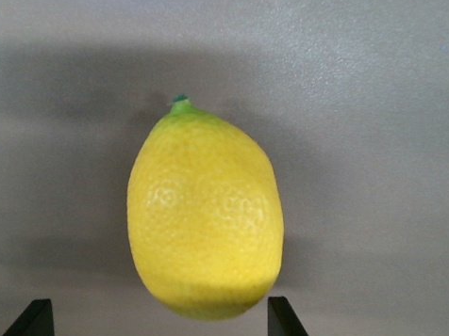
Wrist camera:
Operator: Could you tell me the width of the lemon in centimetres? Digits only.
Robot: 6.5
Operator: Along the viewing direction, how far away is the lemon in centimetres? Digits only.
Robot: 12.2
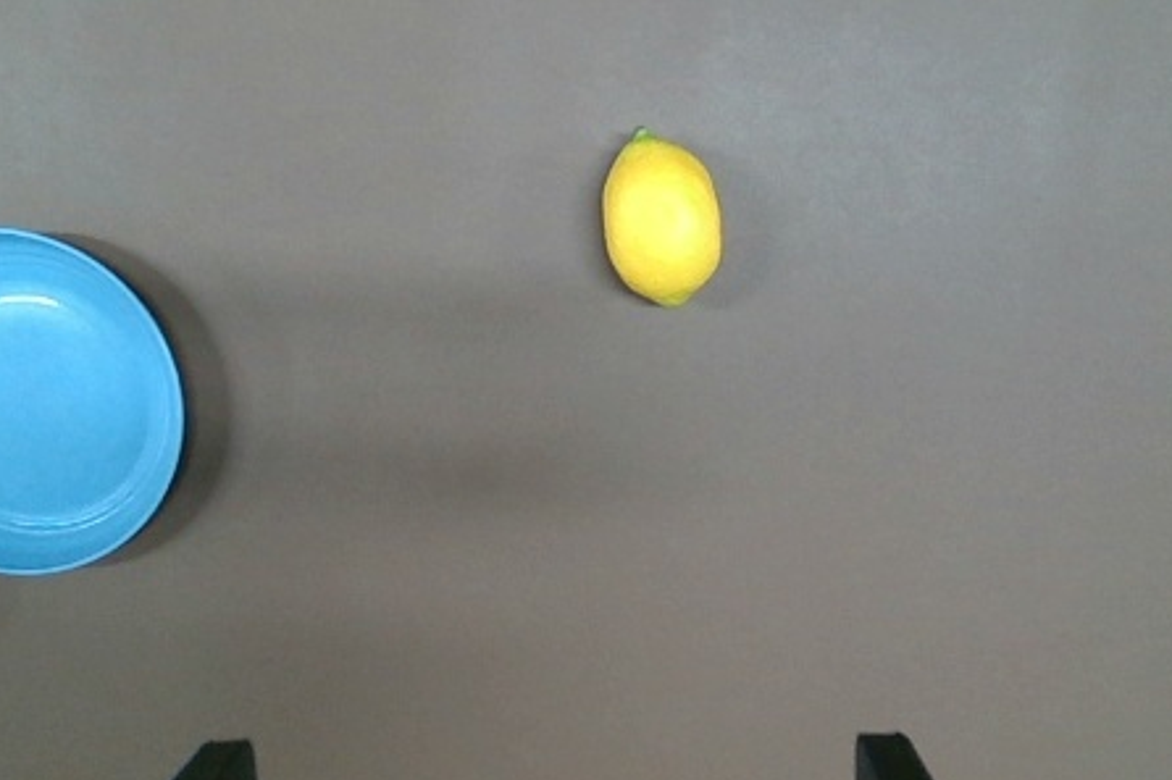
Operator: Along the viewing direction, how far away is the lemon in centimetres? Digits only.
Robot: 51.4
